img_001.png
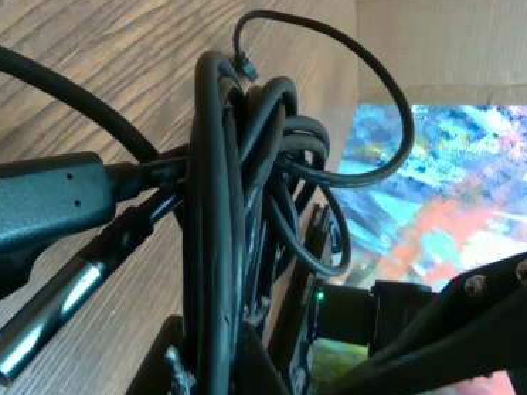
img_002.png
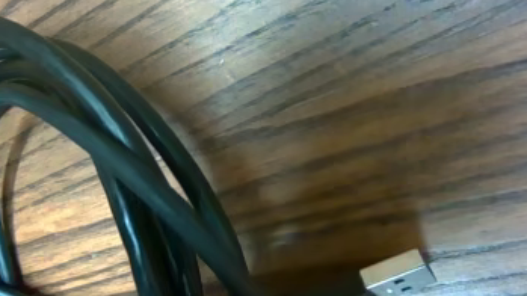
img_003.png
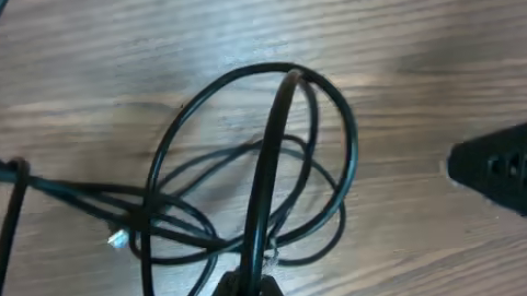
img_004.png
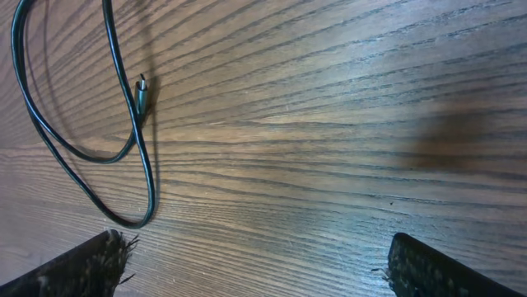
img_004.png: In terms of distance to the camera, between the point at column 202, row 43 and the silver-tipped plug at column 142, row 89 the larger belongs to the silver-tipped plug at column 142, row 89.
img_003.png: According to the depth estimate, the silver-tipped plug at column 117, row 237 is twenty-five centimetres from the camera.
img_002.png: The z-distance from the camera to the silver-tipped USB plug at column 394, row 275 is eleven centimetres.
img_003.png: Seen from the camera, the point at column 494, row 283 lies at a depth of thirty-four centimetres.
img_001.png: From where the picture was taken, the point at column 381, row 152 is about one hundred seven centimetres away.
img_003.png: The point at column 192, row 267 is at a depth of twenty-seven centimetres.
